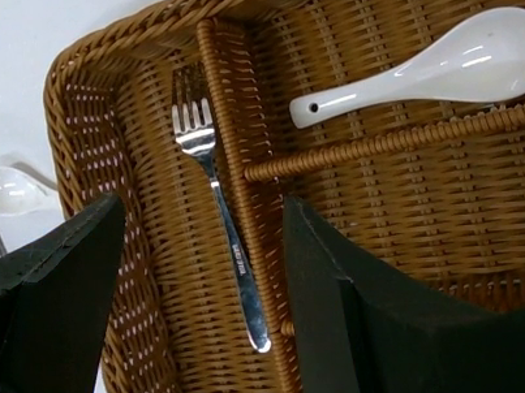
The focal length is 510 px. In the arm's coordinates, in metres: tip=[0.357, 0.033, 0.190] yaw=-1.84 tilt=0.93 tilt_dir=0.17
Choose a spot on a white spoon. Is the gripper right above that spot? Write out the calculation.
White spoon: at (494, 56)
Where the gripper would land: (325, 168)
Offset right in the image ≈ 0.070 m
Offset up in the image ≈ 0.054 m
Image right, in the arm's axes = (cos(yaw), sin(yaw)) = (cos(-1.84), sin(-1.84)) = (-0.266, -0.964)
Image up, in the arm's axes = (-sin(yaw), cos(yaw)) = (0.964, -0.266)
Move = offset right × image right + offset up × image up = 0.070 × (-0.266, -0.964) + 0.054 × (0.964, -0.266) = (0.033, -0.082) m
Goal = tip + move = (0.357, 0.033) + (0.033, -0.082) = (0.390, -0.049) m
Length of the move = √(0.033² + (-0.082)²) = 0.088 m
Lined up (within 0.02 m)? 0.088 ≥ 0.02, so no
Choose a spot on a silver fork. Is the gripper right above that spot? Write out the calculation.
Silver fork: at (193, 128)
Where the gripper would land: (325, 168)
Offset right in the image ≈ -0.095 m
Offset up in the image ≈ 0.017 m
Image right, in the arm's axes = (cos(yaw), sin(yaw)) = (cos(-1.84), sin(-1.84)) = (-0.266, -0.964)
Image up, in the arm's axes = (-sin(yaw), cos(yaw)) = (0.964, -0.266)
Move = offset right × image right + offset up × image up = -0.095 × (-0.266, -0.964) + 0.017 × (0.964, -0.266) = (0.042, 0.087) m
Goal = tip + move = (0.357, 0.033) + (0.042, 0.087) = (0.399, 0.120) m
Length of the move = √(0.042² + 0.087²) = 0.097 m
Lined up (within 0.02 m)? 0.097 ≥ 0.02, so no
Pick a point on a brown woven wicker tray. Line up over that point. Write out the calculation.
Brown woven wicker tray: at (494, 203)
Where the gripper would land: (325, 168)
Offset right in the image ≈ 0.072 m
Offset up in the image ≈ -0.019 m
Image right, in the arm's axes = (cos(yaw), sin(yaw)) = (cos(-1.84), sin(-1.84)) = (-0.266, -0.964)
Image up, in the arm's axes = (-sin(yaw), cos(yaw)) = (0.964, -0.266)
Move = offset right × image right + offset up × image up = 0.072 × (-0.266, -0.964) + (-0.019) × (0.964, -0.266) = (-0.037, -0.064) m
Goal = tip + move = (0.357, 0.033) + (-0.037, -0.064) = (0.320, -0.031) m
Length of the move = √((-0.037)² + (-0.064)²) = 0.074 m
Lined up before moving (within 0.02 m)? 0.074 ≥ 0.02, so no
